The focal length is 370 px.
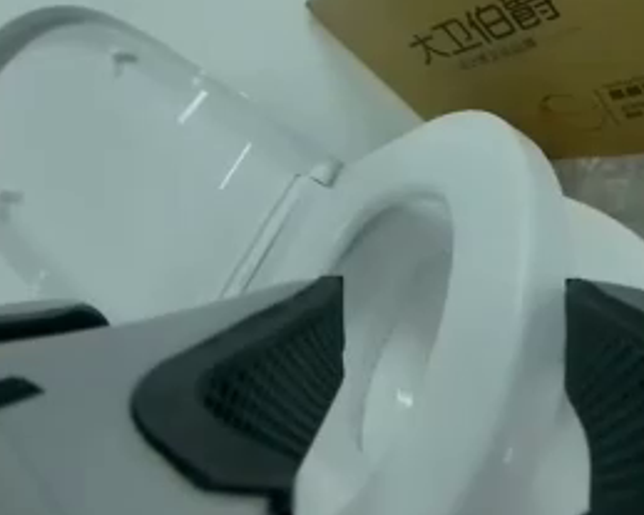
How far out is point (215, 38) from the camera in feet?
2.403

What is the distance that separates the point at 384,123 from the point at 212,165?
518 millimetres

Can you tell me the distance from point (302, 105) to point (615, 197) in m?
0.716

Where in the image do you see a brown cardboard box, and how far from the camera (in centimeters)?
(593, 8), 33.9 centimeters

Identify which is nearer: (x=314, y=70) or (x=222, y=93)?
(x=222, y=93)

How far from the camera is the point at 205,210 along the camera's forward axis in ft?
1.866

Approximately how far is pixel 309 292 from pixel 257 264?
1.530 feet

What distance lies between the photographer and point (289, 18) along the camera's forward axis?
771 mm

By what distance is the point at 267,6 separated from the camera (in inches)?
29.47

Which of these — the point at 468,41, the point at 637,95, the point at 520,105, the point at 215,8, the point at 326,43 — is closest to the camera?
the point at 637,95

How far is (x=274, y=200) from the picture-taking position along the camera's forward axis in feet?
1.922

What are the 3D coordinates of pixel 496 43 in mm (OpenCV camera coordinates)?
(288, -353, 518)

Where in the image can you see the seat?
(468, 272)

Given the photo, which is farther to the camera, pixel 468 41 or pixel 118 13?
pixel 118 13

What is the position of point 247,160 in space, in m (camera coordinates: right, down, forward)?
(-0.115, -0.137, 0.569)

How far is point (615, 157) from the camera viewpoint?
24.29 inches

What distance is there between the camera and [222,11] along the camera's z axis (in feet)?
2.365

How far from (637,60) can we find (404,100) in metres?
0.609

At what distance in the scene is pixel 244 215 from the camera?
1.902 feet
